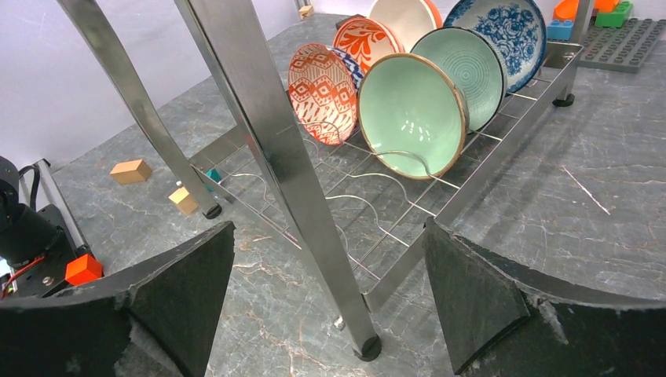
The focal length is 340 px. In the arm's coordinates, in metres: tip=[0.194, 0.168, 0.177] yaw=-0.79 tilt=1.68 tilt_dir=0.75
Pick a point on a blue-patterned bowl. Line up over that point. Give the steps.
Blue-patterned bowl: pixel (507, 21)
Going straight down, the gripper lands at: (381, 362)
Error right in the picture ≈ 0.193 m
Error up in the picture ≈ 0.313 m
Picture right, in the arm's axes = (cos(yaw), sin(yaw)) = (cos(-0.79), sin(-0.79)) = (0.704, -0.710)
Picture up, in the arm's axes = (-sin(yaw), cos(yaw)) = (0.710, 0.704)
Move = error right · picture right + error up · picture up = 0.193 · (0.704, -0.710) + 0.313 · (0.710, 0.704) = (0.358, 0.083) m
Target = tip + move = (0.194, 0.168) + (0.358, 0.083) = (0.552, 0.251) m
Distance to move = √(0.358² + 0.083²) = 0.367 m
Lined up already (within 0.02 m)? 0.367 ≥ 0.02, so no
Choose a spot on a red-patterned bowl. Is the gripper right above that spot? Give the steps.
Red-patterned bowl: pixel (322, 89)
Going straight down, the gripper lands at: (381, 362)
Error right in the picture ≈ -0.033 m
Error up in the picture ≈ 0.309 m
Picture right, in the arm's axes = (cos(yaw), sin(yaw)) = (cos(-0.79), sin(-0.79)) = (0.704, -0.710)
Picture up, in the arm's axes = (-sin(yaw), cos(yaw)) = (0.710, 0.704)
Move = error right · picture right + error up · picture up = -0.033 · (0.704, -0.710) + 0.309 · (0.710, 0.704) = (0.196, 0.241) m
Target = tip + move = (0.194, 0.168) + (0.196, 0.241) = (0.390, 0.409) m
Distance to move = √(0.196² + 0.241²) = 0.311 m
Lined up (within 0.02 m)? 0.311 ≥ 0.02, so no
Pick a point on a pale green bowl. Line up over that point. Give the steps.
Pale green bowl: pixel (412, 106)
Going straight down, the gripper lands at: (381, 362)
Error right in the picture ≈ 0.065 m
Error up in the picture ≈ 0.195 m
Picture right, in the arm's axes = (cos(yaw), sin(yaw)) = (cos(-0.79), sin(-0.79)) = (0.704, -0.710)
Picture up, in the arm's axes = (-sin(yaw), cos(yaw)) = (0.710, 0.704)
Move = error right · picture right + error up · picture up = 0.065 · (0.704, -0.710) + 0.195 · (0.710, 0.704) = (0.184, 0.091) m
Target = tip + move = (0.194, 0.168) + (0.184, 0.091) = (0.378, 0.259) m
Distance to move = √(0.184² + 0.091²) = 0.205 m
Lined up already (within 0.02 m)? 0.205 ≥ 0.02, so no
